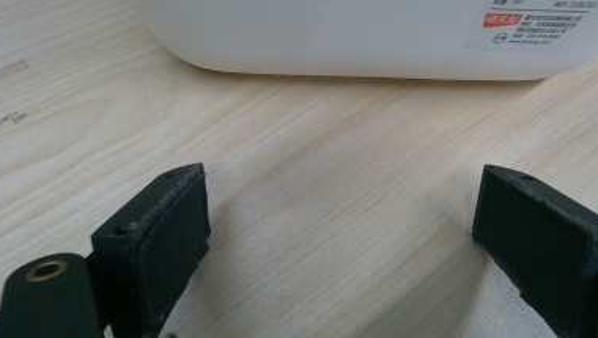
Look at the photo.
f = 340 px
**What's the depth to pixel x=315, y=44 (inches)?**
The camera is 5.4 inches from pixel x=315, y=44.

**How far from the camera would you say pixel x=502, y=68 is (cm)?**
About 14.4 centimetres.

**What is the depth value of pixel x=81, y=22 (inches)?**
The camera is 7.4 inches from pixel x=81, y=22.

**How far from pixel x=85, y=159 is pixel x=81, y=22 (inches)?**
I get 3.5 inches.

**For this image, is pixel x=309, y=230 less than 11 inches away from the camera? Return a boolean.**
True

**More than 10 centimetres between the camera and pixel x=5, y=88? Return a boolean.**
True

